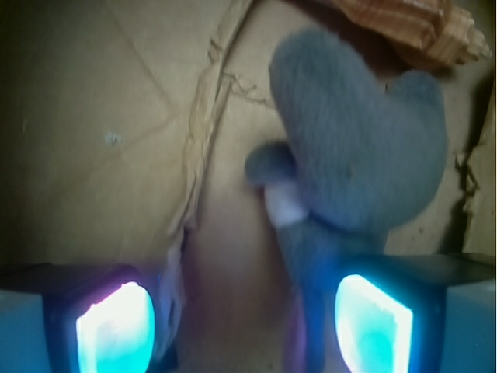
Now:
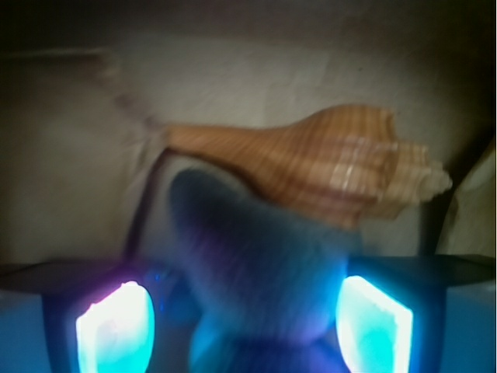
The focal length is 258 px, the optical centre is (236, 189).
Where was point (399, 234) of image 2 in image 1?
[450, 116]
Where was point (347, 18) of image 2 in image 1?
out of view
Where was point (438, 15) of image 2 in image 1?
out of view
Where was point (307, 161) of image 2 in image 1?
out of view
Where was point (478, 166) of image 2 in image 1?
out of view
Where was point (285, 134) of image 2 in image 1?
out of view
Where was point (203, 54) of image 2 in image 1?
out of view
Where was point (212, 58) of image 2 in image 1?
out of view
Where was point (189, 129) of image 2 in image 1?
out of view
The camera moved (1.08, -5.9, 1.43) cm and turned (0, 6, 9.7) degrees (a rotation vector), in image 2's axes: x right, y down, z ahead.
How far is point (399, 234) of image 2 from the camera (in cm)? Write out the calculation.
Match in image 1: (450, 116)
Lens distortion: too large to triangulate
Depth: about 9.0 cm
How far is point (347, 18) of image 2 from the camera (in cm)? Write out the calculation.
Match in image 1: out of view, so can't triangulate
Depth: about 7.1 cm
